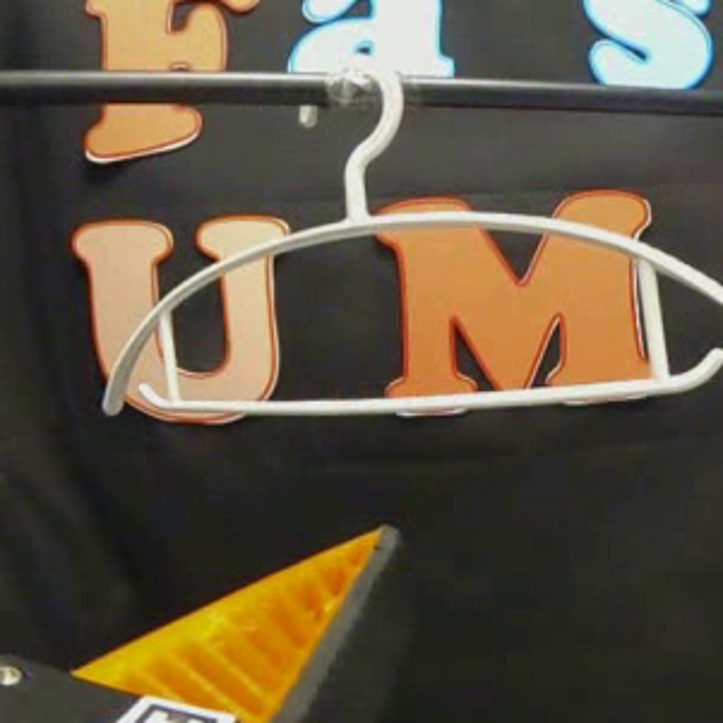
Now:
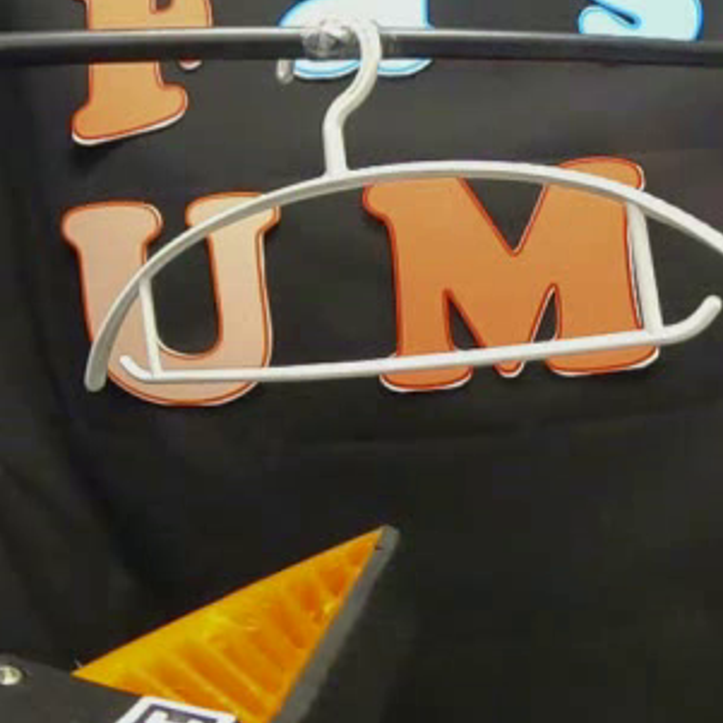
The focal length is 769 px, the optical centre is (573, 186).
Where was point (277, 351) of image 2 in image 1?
[285, 375]
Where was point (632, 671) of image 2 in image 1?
[624, 693]
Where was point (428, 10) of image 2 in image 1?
[441, 41]
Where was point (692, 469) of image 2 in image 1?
[689, 498]
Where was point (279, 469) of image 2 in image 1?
[282, 486]
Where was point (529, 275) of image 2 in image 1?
[535, 304]
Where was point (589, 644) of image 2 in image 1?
[582, 667]
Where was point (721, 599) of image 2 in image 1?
[714, 625]
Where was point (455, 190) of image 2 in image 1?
[466, 230]
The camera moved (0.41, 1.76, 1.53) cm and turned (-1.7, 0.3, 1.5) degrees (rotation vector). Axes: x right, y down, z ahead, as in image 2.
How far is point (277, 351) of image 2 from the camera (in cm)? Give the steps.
In image 1: (285, 375)
Lens distortion: too large to triangulate
Estimated depth ≈ 94.7 cm
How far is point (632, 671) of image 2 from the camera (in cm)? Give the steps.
In image 1: (624, 693)
Lens distortion: too large to triangulate
Estimated depth ≈ 90.6 cm
